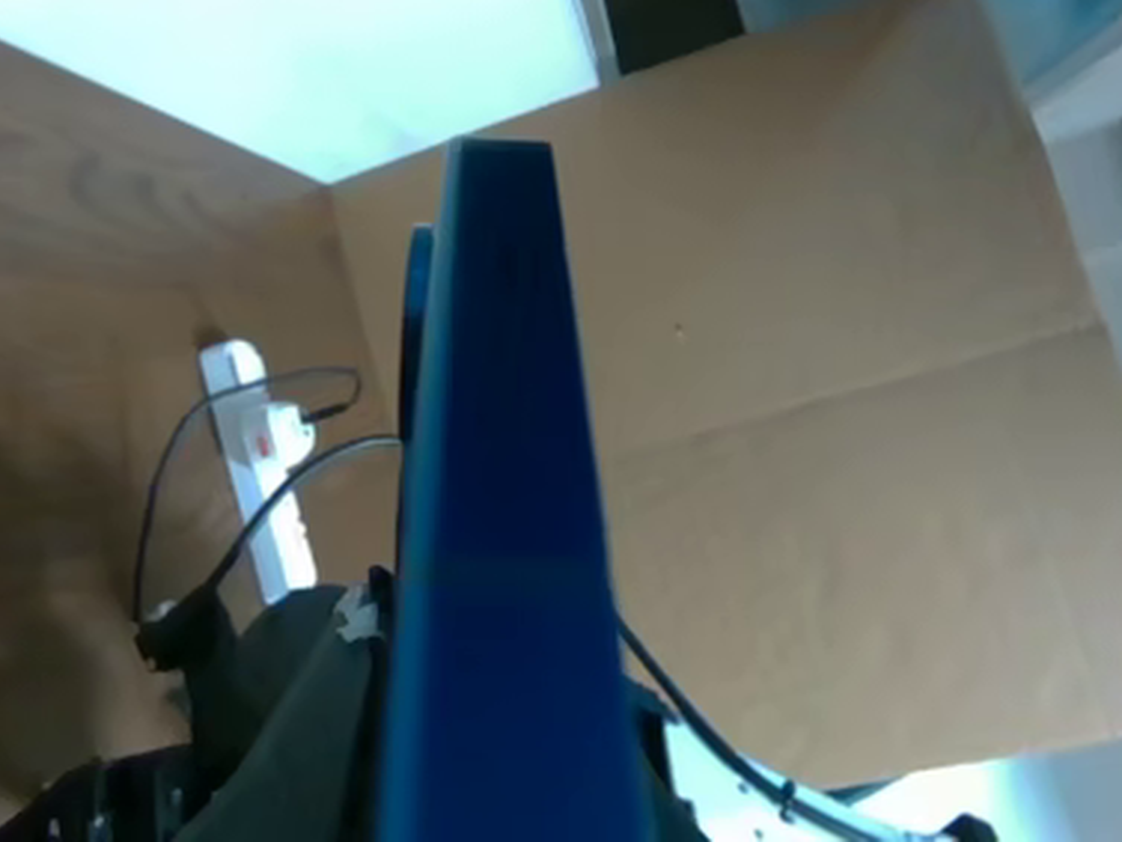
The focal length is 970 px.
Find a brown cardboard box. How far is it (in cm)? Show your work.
Pixel: (840, 370)
Endpoints: (723, 45), (967, 760)
Apparent size = √((967 - 723)² + (760 - 45)²) = 755 px
True size ≈ 80.3 cm
Distance = focal length × true size / apparent size = 970 × 80.3 / 755 = 103.2 cm
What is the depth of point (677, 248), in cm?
108.4
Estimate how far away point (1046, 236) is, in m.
0.996
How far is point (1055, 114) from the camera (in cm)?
291.4
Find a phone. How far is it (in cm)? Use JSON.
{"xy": [498, 456], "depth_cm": 7.7}
